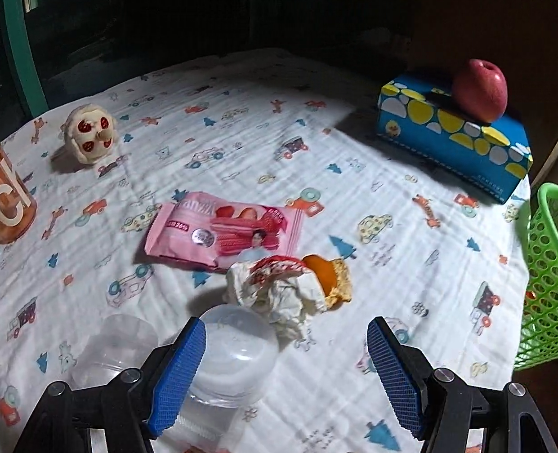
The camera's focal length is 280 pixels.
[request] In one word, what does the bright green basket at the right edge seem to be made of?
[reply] Plastic
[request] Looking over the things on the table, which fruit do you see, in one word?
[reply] Apple
[request] I want to know how far the pink snack packet located at (225,230) is from the white cloth located at (375,196). No need to be exact.
[reply] Approximately 7 inches
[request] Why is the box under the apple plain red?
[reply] The box isn't plain red; it's blue with a pattern of yellow and white spots.
[request] Camera-to-white cloth located at (375,196) range? No need to be exact.
[reply] Approximately 11 inches
[request] Estimate depth: the red apple located at (479,89). No need to be exact.
[reply] Approximately 9 inches
